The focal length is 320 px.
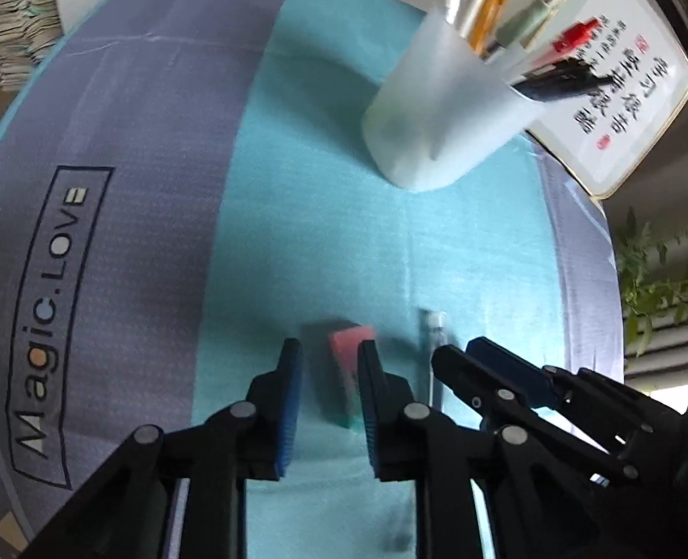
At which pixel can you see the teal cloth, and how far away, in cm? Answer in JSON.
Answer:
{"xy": [312, 189], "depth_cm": 16.2}

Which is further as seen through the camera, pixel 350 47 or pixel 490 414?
pixel 350 47

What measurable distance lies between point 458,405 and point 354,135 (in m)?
0.168

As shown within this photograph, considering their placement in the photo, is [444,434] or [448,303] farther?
[448,303]

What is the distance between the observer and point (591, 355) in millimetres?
221

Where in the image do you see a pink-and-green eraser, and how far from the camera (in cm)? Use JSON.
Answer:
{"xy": [344, 345], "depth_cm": 14.6}

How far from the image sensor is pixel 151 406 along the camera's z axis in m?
0.110

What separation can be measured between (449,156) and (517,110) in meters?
0.049

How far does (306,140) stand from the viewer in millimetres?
168

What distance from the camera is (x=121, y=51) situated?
0.136m

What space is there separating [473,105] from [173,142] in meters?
0.148

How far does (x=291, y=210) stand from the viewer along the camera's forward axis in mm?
155

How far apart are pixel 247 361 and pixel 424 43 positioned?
16.3 cm

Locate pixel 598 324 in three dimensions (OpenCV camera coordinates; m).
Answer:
(0.245, 0.046, 0.235)

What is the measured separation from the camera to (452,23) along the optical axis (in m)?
0.103

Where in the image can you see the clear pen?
[432, 332]

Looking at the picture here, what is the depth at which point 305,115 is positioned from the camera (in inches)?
6.77

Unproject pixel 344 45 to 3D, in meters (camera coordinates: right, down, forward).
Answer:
(0.002, -0.183, 0.202)

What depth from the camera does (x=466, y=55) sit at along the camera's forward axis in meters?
0.100

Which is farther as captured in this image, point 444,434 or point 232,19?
point 232,19
